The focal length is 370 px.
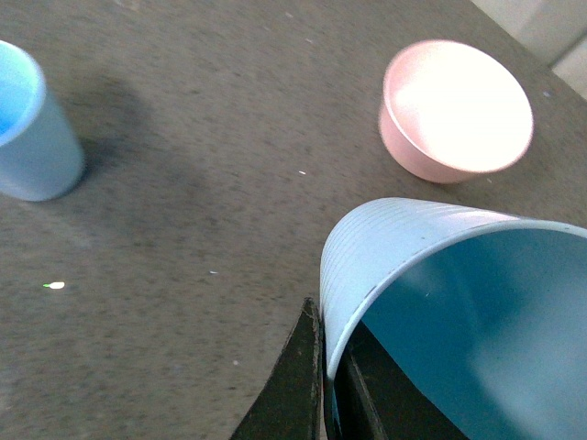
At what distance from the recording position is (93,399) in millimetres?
216

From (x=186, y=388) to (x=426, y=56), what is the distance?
31.3 cm

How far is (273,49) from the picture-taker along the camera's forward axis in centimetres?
32.9

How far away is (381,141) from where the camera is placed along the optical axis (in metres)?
0.315

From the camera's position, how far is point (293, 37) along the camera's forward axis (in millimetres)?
338

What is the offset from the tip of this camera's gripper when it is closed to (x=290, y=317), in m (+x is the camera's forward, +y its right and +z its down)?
(0.152, -0.010, 0.042)

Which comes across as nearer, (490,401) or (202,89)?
(490,401)

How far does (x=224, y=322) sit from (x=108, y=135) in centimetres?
16.4

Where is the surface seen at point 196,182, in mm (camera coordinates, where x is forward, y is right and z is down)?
(273, -72, -31)

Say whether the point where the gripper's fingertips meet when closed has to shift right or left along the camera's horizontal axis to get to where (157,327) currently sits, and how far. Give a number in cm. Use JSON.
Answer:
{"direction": "left", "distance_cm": 9.6}

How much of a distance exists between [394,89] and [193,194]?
184 mm

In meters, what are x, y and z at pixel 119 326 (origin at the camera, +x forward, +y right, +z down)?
(0.232, -0.111, 0.065)

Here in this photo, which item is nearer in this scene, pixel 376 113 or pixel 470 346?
pixel 470 346

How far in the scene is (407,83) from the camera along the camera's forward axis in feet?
1.032

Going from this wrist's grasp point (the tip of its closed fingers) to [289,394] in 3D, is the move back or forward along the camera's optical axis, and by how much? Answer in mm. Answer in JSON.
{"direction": "back", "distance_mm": 36}

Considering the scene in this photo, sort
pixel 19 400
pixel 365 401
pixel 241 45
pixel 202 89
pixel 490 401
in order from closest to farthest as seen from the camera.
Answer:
pixel 365 401
pixel 490 401
pixel 19 400
pixel 202 89
pixel 241 45

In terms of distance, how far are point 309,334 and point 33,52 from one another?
1.092 feet

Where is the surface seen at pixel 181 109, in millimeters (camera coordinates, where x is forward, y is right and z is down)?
(291, -90, -92)

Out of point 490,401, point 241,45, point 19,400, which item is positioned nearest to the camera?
point 490,401

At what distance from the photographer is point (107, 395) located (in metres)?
0.218

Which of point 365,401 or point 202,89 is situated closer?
point 365,401

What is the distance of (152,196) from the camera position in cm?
26.3

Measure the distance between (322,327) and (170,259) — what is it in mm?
188

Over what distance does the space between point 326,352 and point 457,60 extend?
1.046ft

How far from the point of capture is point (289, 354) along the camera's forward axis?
0.245 ft

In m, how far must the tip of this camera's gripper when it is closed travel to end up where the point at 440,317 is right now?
0.077

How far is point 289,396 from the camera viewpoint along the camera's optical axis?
0.211ft
